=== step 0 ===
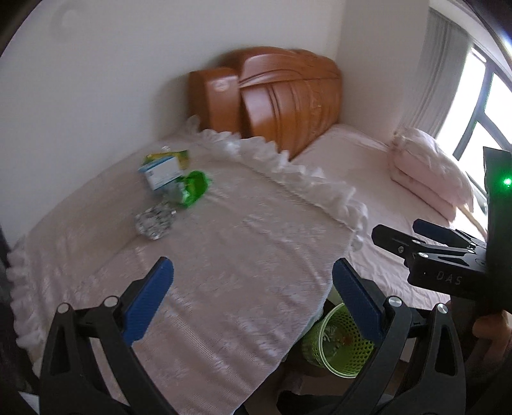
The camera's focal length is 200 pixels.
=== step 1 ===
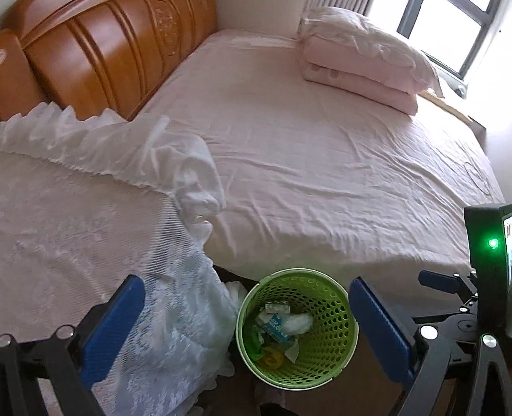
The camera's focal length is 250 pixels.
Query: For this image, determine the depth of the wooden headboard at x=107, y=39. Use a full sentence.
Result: The distance from the camera to the wooden headboard at x=107, y=39 is 51.9 cm.
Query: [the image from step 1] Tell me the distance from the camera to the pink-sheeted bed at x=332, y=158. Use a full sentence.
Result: The distance from the camera to the pink-sheeted bed at x=332, y=158 is 79.7 cm.
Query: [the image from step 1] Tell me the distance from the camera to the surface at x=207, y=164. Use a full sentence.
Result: Along the camera's viewing axis, the surface at x=207, y=164 is 29.3 cm out.
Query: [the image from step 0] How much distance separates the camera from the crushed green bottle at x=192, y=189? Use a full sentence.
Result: Measured from the camera, the crushed green bottle at x=192, y=189 is 32.3 cm away.
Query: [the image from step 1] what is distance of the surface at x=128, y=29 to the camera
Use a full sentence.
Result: In camera coordinates, the surface at x=128, y=29 has a depth of 58.7 cm.
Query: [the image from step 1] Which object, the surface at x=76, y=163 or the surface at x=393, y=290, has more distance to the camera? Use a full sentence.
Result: Checking the surface at x=76, y=163 against the surface at x=393, y=290, the farther from the camera turns out to be the surface at x=393, y=290.
